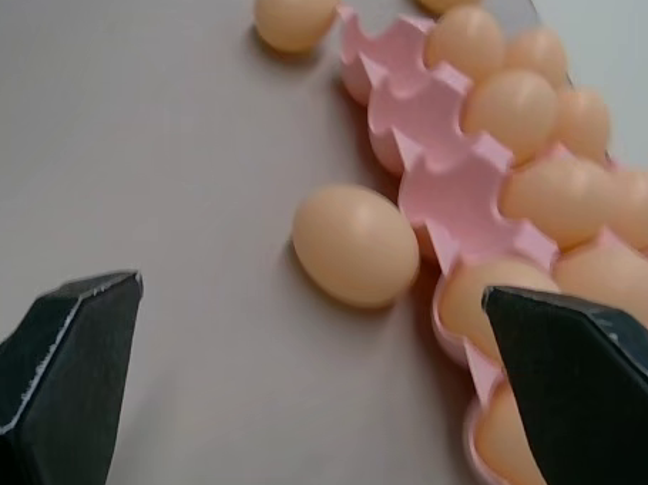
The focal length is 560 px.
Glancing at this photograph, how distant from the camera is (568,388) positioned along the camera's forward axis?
3.12 inches

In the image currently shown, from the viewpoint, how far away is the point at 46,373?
6.0cm

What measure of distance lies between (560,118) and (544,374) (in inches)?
8.74

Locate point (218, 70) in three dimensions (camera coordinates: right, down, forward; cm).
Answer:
(-4.7, -7.7, 25.1)

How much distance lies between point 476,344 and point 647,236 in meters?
0.124

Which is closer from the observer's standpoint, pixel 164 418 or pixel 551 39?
pixel 164 418

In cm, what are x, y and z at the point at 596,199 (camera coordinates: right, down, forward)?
(11.0, -1.7, 23.9)

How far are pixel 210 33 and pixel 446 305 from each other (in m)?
0.166

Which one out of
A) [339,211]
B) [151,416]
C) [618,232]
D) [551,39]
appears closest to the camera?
[151,416]

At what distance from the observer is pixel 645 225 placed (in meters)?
0.260

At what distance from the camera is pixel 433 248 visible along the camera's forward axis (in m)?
0.210

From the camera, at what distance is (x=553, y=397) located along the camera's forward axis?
83mm

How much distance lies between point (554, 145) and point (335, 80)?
109 mm

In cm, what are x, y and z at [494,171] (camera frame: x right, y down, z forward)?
(7.0, -2.9, 24.1)

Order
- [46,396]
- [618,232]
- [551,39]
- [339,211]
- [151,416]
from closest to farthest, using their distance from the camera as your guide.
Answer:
[46,396] < [151,416] < [339,211] < [618,232] < [551,39]

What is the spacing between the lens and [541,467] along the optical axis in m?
0.087

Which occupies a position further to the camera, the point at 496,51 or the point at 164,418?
the point at 496,51

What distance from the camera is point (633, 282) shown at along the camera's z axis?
0.220m

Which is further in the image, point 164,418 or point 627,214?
point 627,214

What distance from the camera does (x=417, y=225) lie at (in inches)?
8.39

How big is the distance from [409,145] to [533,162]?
2.82 inches

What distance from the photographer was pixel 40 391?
5.8cm

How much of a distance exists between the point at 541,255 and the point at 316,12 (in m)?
0.146
